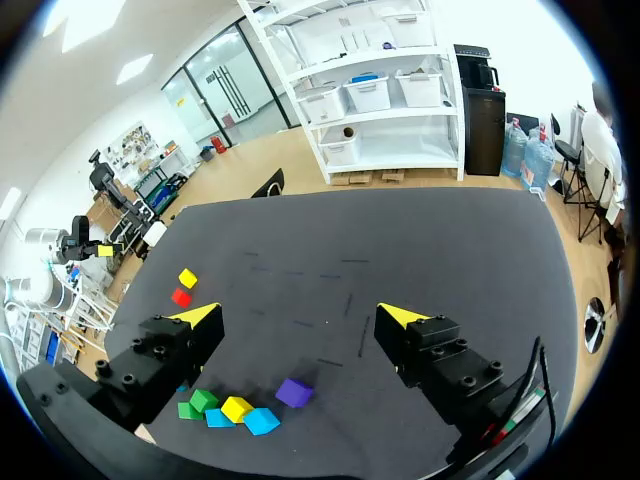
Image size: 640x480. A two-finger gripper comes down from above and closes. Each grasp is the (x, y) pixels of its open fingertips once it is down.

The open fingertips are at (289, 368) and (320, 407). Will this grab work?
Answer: Yes

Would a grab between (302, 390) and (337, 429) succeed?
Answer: No

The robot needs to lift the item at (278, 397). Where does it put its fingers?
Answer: [[281, 381], [314, 406]]

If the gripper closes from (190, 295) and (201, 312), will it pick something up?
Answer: No

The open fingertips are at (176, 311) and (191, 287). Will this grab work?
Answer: Yes

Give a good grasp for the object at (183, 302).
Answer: [[181, 312], [185, 289]]

